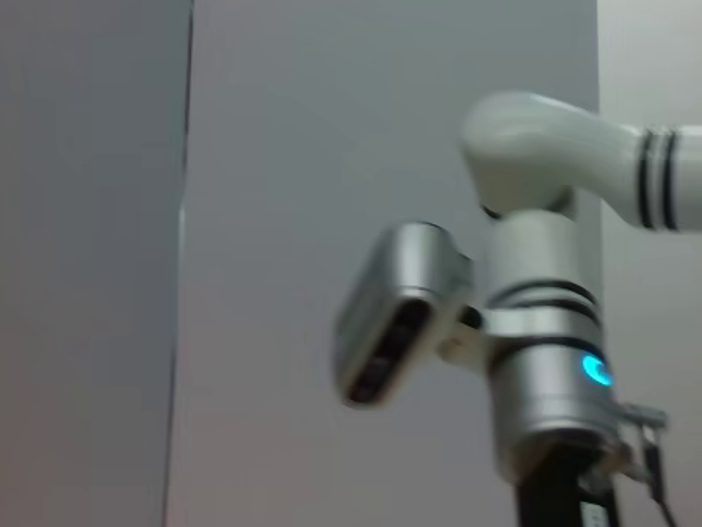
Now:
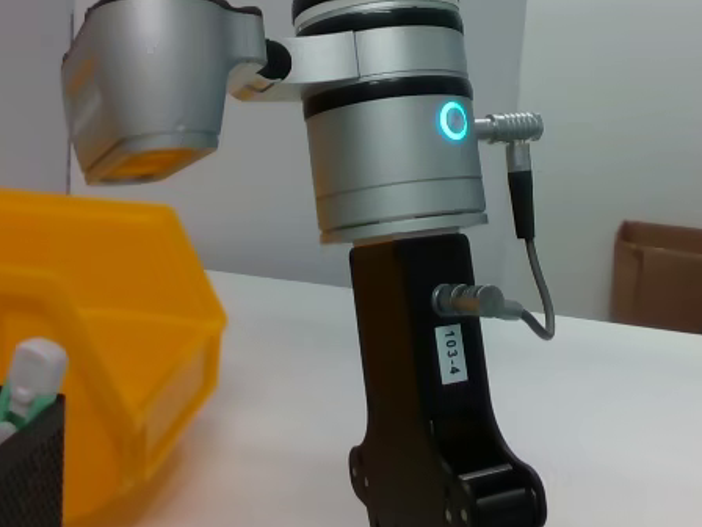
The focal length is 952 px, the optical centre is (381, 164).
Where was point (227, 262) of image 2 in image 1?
out of view
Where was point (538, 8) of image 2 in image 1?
[620, 309]
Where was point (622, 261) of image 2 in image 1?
out of view
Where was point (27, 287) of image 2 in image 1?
out of view
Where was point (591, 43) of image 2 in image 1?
[679, 341]
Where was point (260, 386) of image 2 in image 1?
out of view
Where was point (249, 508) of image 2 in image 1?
out of view
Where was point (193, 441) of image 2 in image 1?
out of view
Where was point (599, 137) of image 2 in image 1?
out of view
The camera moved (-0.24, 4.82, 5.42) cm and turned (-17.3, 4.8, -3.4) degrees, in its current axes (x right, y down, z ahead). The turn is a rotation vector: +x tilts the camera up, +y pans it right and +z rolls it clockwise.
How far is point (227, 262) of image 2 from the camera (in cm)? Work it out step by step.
In image 1: out of view, so can't triangulate
Depth by eye: about 87.4 cm
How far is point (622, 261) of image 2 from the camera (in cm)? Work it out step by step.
In image 1: out of view, so can't triangulate
Depth by eye: about 264.6 cm
